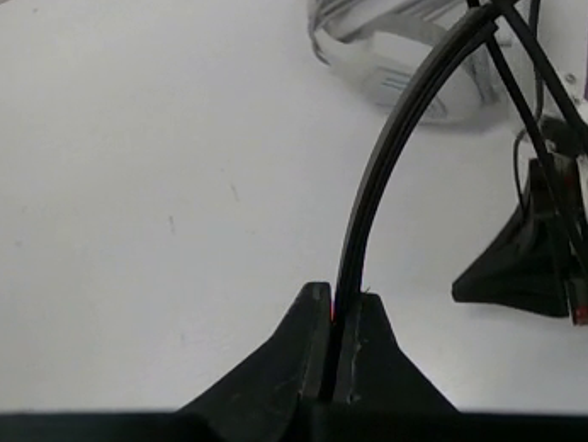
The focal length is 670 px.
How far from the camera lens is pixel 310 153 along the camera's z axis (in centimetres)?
59.9

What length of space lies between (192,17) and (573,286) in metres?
0.462

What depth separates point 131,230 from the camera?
0.624 meters

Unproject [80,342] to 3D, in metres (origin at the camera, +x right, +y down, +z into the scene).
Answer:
(-0.184, 0.106, 0.604)

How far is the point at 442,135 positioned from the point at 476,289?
17.3 cm

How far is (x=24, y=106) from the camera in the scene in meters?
0.702

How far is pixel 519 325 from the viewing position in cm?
50.4

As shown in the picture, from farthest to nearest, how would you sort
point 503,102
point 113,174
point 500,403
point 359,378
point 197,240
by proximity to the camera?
point 113,174 > point 197,240 > point 503,102 > point 500,403 > point 359,378

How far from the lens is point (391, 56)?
503 mm

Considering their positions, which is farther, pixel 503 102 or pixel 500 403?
pixel 503 102

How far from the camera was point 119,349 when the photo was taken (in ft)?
1.943

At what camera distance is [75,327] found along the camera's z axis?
2.001ft

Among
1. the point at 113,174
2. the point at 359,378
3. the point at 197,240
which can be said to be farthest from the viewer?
the point at 113,174

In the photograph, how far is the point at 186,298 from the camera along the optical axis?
1.933 feet

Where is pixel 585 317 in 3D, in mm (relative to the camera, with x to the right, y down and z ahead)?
(183, 60, 401)

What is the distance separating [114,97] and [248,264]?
0.227m

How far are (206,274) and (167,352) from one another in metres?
0.073

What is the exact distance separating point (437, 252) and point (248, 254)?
0.162 metres

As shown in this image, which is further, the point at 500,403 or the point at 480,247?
the point at 480,247

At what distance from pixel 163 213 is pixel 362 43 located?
9.34 inches

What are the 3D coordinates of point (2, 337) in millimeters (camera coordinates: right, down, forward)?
(-259, 105, 627)

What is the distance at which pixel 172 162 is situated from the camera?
635 millimetres

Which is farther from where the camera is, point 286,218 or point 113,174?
point 113,174
